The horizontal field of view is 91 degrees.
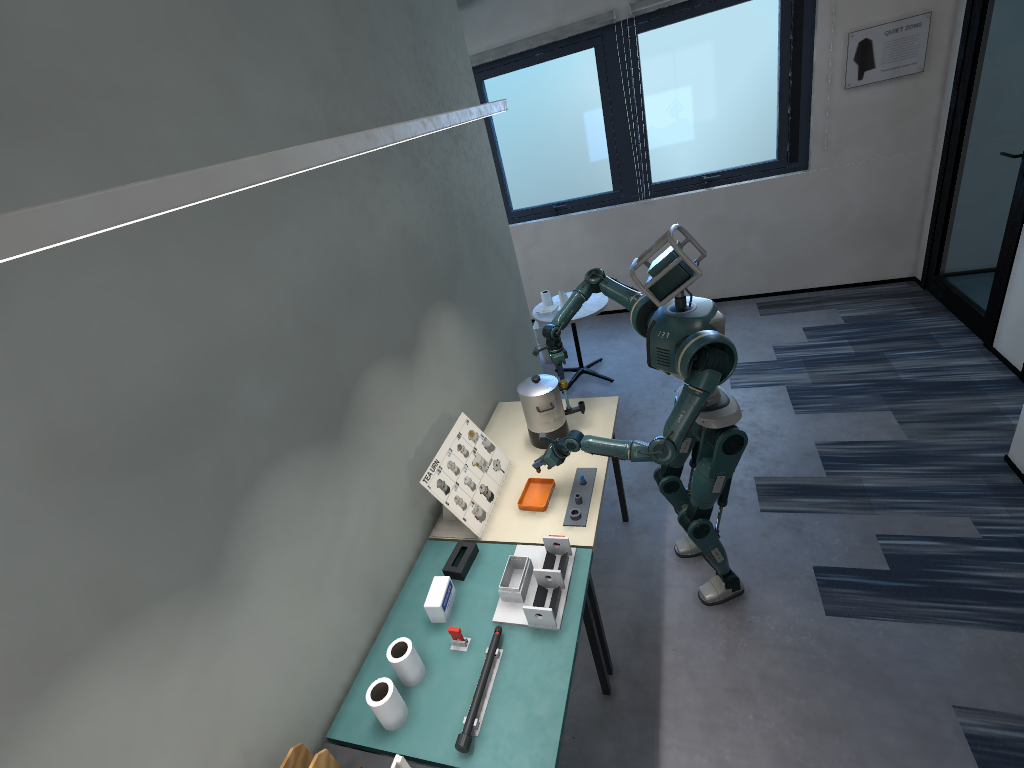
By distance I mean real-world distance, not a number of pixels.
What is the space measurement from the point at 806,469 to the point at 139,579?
292.0cm

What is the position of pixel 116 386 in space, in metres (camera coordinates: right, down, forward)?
(-0.705, 0.004, 0.892)

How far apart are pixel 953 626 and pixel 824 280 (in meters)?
3.33

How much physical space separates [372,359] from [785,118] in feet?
13.33

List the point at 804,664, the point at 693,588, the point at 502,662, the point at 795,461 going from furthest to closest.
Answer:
1. the point at 795,461
2. the point at 693,588
3. the point at 804,664
4. the point at 502,662

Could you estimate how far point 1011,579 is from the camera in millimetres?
1986

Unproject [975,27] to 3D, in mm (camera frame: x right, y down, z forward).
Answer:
(2926, -2251, 3159)

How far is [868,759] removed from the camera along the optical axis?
1.61 m

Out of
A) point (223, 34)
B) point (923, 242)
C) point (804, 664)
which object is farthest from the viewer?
point (923, 242)

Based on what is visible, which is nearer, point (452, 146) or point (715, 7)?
point (452, 146)

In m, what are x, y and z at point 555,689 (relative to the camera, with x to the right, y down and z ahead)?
(0.110, 0.773, 1.265)

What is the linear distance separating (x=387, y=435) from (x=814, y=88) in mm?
4167

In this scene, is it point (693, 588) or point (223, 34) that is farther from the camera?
point (693, 588)

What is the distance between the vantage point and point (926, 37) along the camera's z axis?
11.282 feet

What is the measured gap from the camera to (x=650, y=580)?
2.37 meters

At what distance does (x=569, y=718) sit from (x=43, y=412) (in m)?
1.94

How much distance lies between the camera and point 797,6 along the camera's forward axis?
11.804 ft

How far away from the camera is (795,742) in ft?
5.57

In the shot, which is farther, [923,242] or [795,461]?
[923,242]

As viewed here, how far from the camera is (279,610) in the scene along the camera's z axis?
3.929ft

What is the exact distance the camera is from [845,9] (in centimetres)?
348.9

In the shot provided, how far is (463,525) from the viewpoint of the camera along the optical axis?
1849 mm

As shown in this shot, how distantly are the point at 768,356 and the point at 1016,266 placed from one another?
55.31 inches
